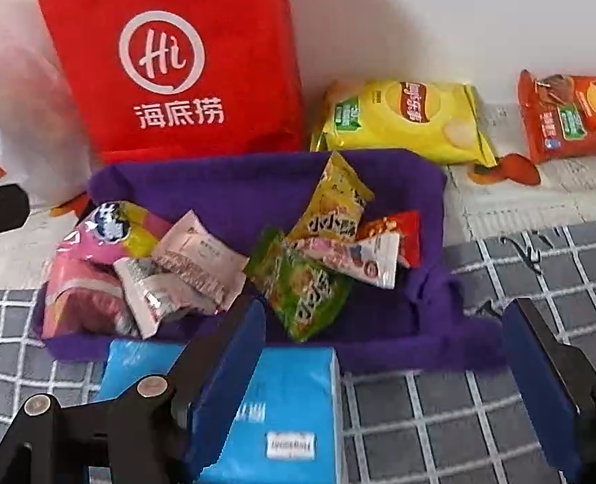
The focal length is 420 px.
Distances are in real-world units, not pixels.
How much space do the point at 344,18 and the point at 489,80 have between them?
0.196 meters

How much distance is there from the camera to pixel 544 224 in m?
0.346

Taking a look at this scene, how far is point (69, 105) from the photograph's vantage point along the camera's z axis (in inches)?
16.49

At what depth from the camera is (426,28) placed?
0.408m

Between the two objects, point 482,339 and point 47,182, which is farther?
point 47,182

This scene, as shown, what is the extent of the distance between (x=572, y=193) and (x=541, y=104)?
11.4 cm

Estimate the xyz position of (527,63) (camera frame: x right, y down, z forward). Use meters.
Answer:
(0.274, -0.216, 0.426)

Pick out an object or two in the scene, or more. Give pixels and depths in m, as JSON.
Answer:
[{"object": "purple cloth-lined tray", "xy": [253, 179], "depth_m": 0.419}, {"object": "blue tissue pack", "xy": [279, 421], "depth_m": 0.221}, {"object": "red paper bag", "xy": [176, 36], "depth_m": 0.321}, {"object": "yellow chip bag", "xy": [403, 125], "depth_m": 0.407}]

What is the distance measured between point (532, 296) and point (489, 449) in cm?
13.1

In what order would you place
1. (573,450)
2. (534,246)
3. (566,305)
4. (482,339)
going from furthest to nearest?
(534,246) → (566,305) → (482,339) → (573,450)

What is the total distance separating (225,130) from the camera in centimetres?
39.5

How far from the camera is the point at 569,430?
0.204 feet

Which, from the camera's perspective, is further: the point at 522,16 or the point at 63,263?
the point at 522,16

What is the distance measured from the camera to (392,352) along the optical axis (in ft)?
0.862

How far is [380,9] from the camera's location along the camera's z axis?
0.397m

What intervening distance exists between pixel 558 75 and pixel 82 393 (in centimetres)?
60.3

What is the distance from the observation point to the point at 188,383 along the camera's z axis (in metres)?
0.083

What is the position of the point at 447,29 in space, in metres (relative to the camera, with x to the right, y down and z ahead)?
(0.160, -0.236, 0.408)
